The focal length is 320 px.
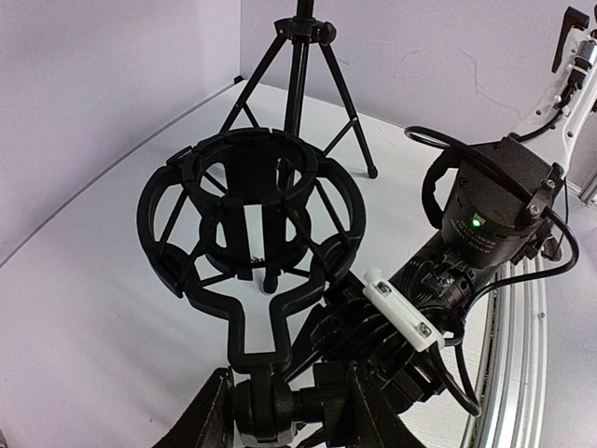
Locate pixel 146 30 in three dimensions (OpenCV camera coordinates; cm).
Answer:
(-28.6, -37.7, 51.7)

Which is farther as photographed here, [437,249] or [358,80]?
[358,80]

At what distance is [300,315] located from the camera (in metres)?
0.383

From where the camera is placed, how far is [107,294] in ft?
1.242

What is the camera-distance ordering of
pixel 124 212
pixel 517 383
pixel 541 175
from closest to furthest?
pixel 541 175 → pixel 517 383 → pixel 124 212

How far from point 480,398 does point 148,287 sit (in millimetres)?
461

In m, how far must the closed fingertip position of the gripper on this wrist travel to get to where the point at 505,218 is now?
0.127

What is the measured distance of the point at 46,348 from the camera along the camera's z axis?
0.310 m

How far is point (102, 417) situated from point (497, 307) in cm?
55.3

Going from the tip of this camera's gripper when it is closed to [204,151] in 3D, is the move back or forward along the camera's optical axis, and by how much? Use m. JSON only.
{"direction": "forward", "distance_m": 0.040}

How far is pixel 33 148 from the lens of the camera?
1.313 ft

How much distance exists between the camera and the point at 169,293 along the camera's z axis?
1.288 ft

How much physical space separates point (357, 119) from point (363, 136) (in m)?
0.041

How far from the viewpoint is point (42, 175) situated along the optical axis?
0.435 m

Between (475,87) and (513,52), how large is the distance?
13.1 cm

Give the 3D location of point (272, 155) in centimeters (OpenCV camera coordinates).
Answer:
(-0.7, -2.8, 13.7)

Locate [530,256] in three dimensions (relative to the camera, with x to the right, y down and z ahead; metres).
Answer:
(0.191, 0.030, 0.201)

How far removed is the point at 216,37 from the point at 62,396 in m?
0.820

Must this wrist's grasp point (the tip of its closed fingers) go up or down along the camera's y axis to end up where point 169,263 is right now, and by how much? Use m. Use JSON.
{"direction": "up", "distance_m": 0.036}

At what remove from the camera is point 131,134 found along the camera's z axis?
1.982 feet

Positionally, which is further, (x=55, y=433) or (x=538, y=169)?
(x=55, y=433)

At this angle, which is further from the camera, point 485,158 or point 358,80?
point 358,80

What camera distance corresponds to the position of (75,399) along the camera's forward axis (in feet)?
0.905

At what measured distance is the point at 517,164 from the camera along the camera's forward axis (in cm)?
14.6

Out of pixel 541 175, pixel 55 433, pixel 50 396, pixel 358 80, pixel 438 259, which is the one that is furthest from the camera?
pixel 358 80

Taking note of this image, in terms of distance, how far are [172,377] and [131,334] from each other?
0.258 feet

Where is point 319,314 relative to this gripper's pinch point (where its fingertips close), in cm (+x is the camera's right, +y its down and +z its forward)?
(1.8, 0.5, 9.3)
